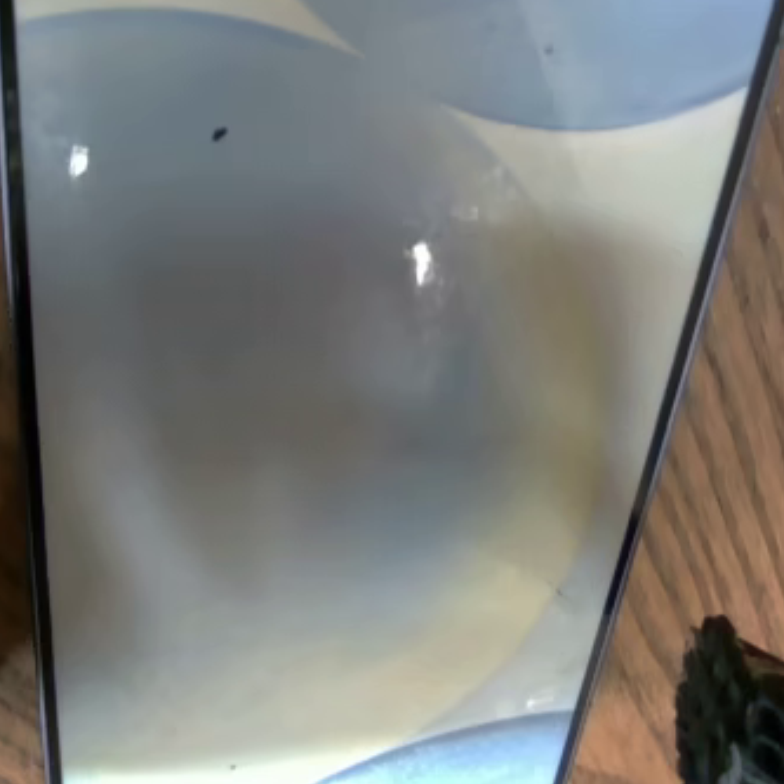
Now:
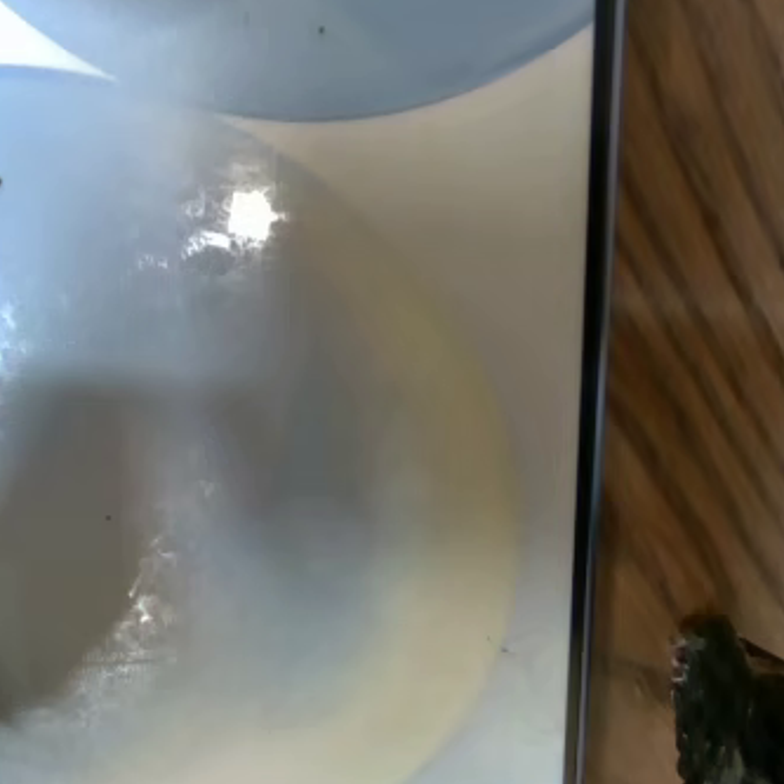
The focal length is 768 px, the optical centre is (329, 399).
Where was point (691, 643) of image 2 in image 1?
on the gripper
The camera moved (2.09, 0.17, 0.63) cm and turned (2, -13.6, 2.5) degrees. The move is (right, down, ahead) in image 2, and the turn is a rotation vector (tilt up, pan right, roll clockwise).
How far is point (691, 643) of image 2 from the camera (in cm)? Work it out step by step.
Match in image 1: it moves with the camera, so can't triangulate
Depth ≈ 9.4 cm
